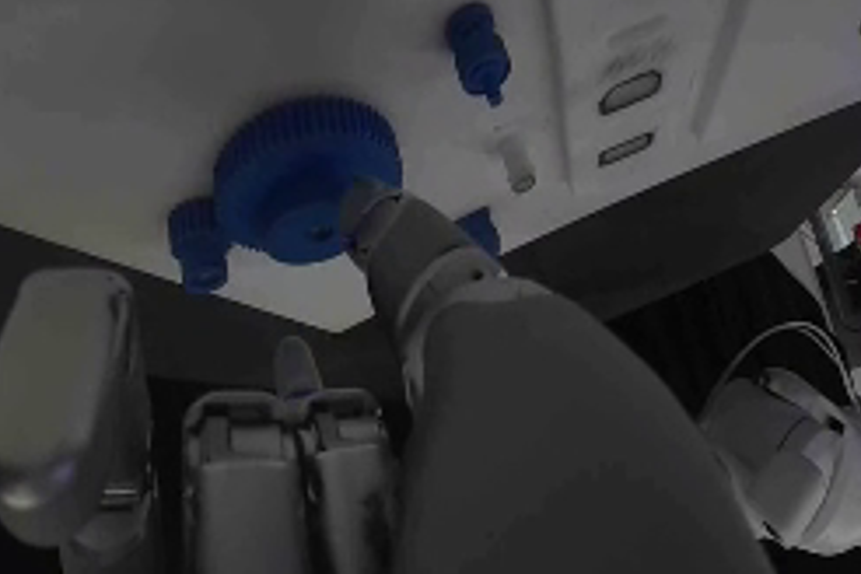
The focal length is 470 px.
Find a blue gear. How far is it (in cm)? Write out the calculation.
Position in the image: (281, 180)
Endpoints: (242, 243), (366, 105)
Span in pixels = √((366 - 242)² + (243 - 105)²) = 186 px
Actual span ≈ 5.1 cm
Depth = focal length × actual span / span in pixels = 470 × 5.1 / 186 = 12.9 cm
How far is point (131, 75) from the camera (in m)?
0.089
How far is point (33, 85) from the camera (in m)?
0.077
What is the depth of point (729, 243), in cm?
43.5
